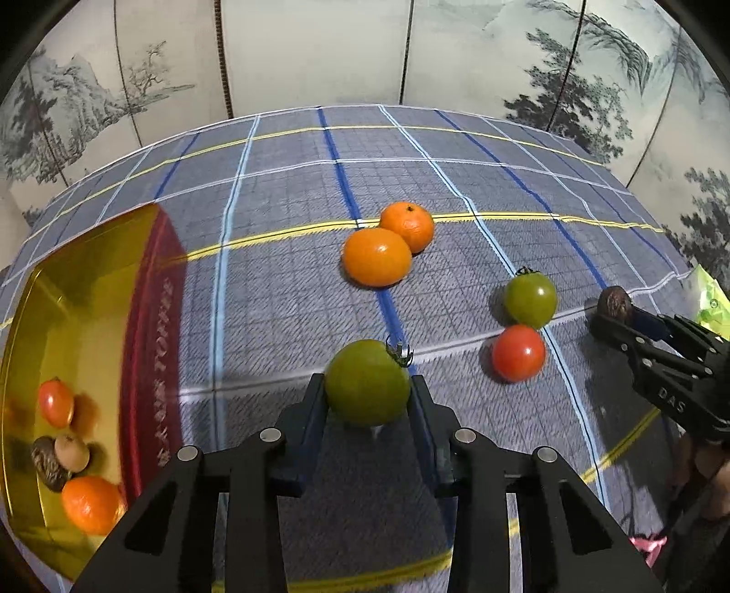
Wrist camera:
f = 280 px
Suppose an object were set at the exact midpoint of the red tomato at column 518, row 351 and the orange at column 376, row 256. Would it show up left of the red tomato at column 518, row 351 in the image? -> yes
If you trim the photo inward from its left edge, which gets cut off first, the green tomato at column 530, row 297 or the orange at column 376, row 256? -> the orange
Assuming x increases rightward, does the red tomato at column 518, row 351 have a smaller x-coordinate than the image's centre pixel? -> no
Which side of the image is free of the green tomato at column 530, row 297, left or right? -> left
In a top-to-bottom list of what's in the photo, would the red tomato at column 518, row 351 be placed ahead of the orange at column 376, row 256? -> no
